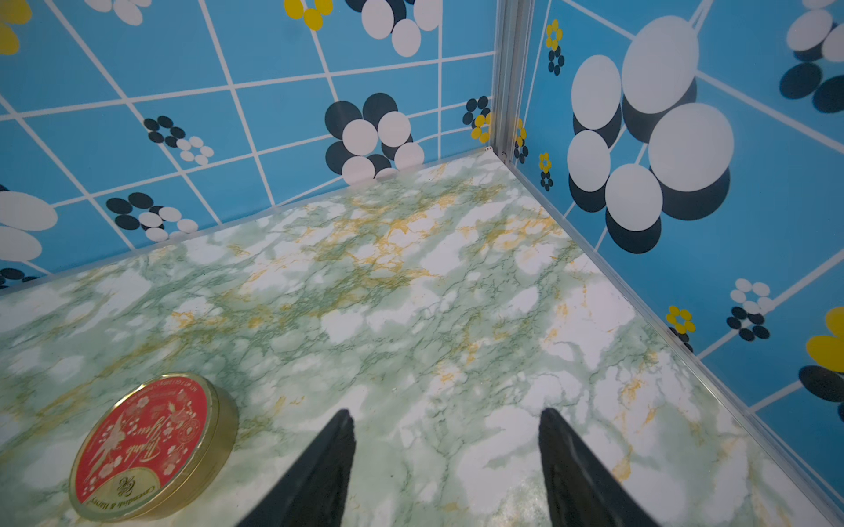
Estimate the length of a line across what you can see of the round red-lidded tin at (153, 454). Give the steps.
Real size ≈ 10.3 cm
Edges: (109, 409), (196, 497)
Size in the image = sqrt((196 - 109)^2 + (497 - 409)^2) = 124 px
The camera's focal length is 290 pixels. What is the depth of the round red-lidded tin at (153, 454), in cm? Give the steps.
Distance from the camera = focal length * real size / size in the image = 290 * 10.3 / 124 = 24.1 cm
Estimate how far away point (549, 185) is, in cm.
49.4
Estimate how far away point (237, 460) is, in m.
0.256
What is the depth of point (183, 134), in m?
0.383
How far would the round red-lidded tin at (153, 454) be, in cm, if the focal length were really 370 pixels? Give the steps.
Distance from the camera = focal length * real size / size in the image = 370 * 10.3 / 124 = 30.7 cm
